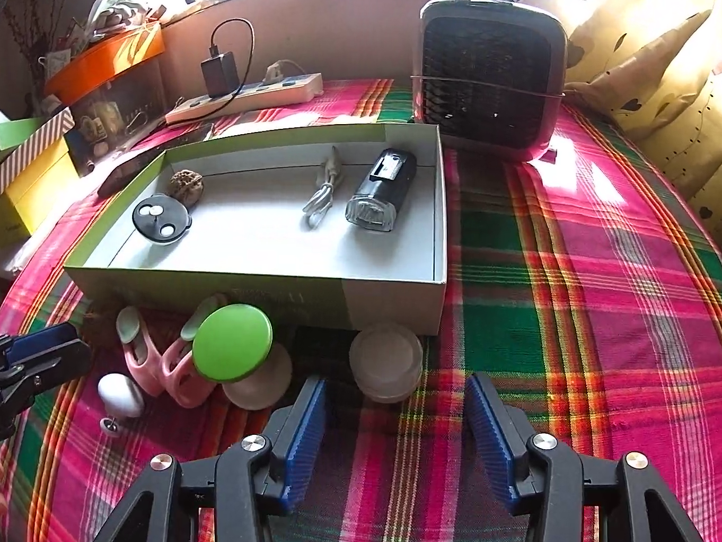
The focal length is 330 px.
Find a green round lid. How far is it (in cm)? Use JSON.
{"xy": [232, 343], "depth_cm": 10.4}
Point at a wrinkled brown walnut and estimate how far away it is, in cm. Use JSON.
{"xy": [186, 184], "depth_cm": 19.2}
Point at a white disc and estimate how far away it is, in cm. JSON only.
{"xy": [263, 384], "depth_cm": 11.8}
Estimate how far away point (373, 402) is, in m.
0.12
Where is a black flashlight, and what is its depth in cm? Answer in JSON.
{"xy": [379, 191], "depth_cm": 17.2}
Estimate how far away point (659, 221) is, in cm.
19.9
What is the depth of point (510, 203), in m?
0.20
